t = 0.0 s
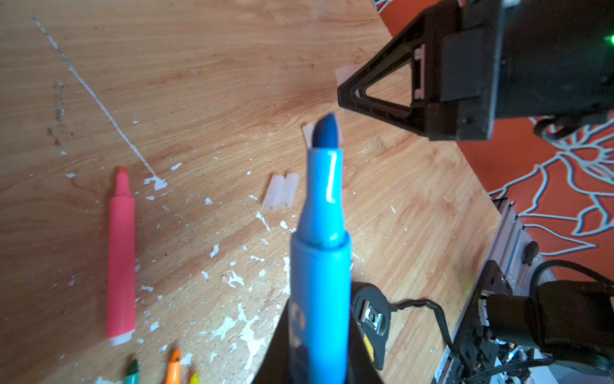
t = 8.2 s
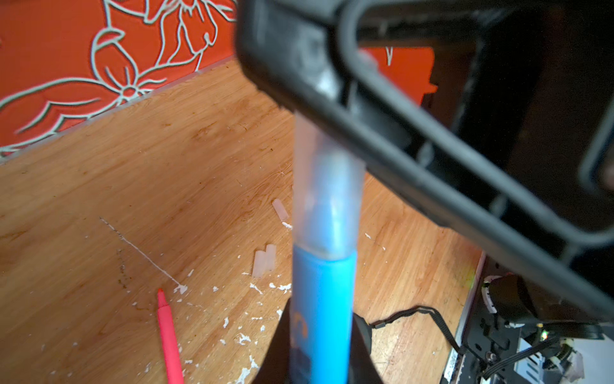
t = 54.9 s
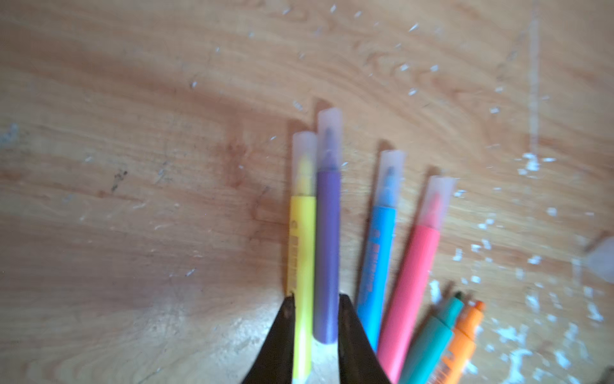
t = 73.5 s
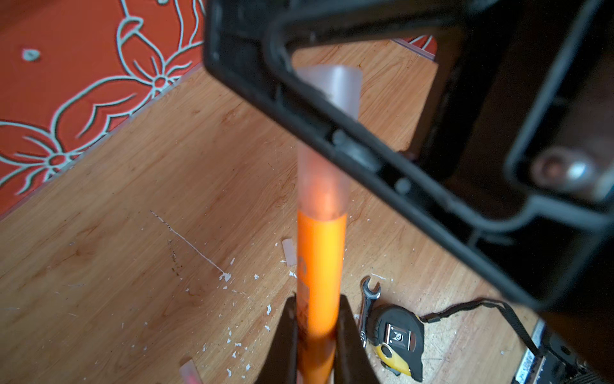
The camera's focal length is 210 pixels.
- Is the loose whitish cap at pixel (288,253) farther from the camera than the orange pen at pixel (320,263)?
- yes
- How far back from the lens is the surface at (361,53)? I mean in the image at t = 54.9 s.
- 153 mm or so.
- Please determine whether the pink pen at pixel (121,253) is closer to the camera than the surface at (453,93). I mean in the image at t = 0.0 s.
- no
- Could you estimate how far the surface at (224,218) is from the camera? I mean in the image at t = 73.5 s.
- Close to 348 mm.
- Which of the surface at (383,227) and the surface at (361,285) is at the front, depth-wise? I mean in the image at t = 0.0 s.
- Closer: the surface at (361,285)
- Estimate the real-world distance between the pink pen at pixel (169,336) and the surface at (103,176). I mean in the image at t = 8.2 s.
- I'd say 279 mm.
